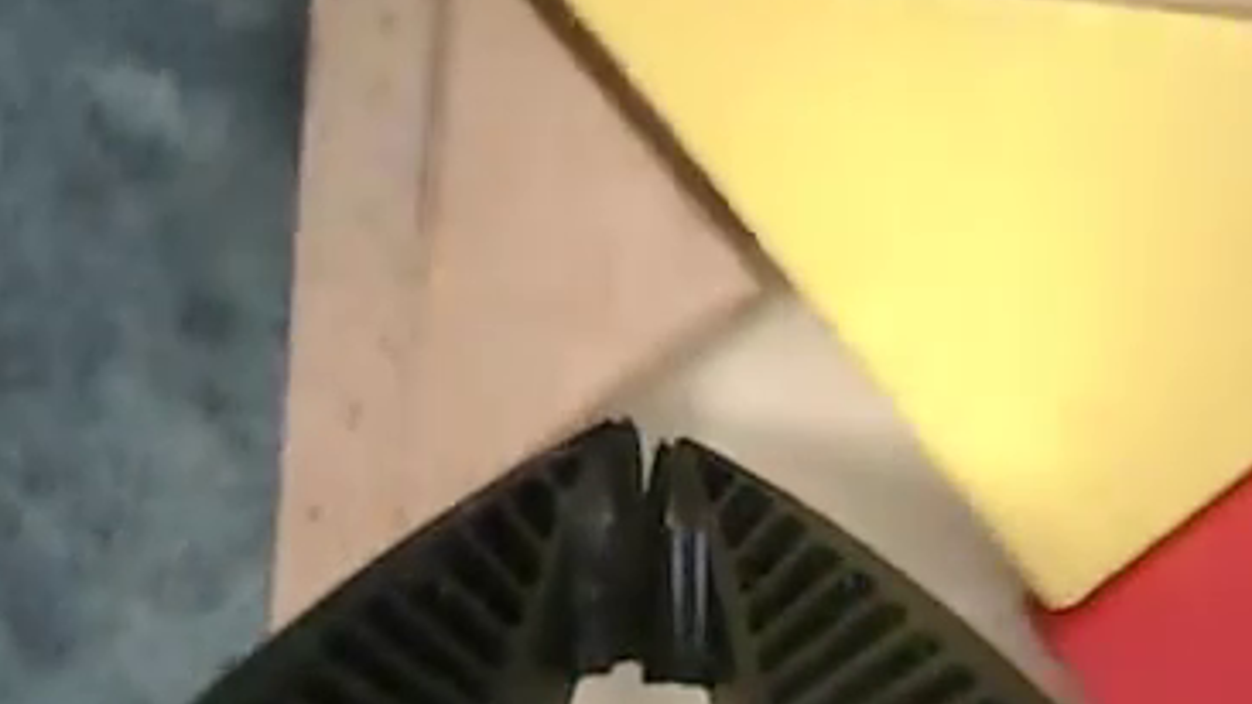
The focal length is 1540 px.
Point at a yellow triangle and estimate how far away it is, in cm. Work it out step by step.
Location: (1113, 240)
Edge pixels: (1053, 603), (1126, 9)
Size in the image = √((1126 - 1053)² + (603 - 9)²) = 598 px
Real size ≈ 5.1 cm
Distance = focal length × real size / size in the image = 1540 × 5.1 / 598 = 13.1 cm
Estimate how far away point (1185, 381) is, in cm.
13.1
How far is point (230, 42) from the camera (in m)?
0.12
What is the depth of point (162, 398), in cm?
12.5
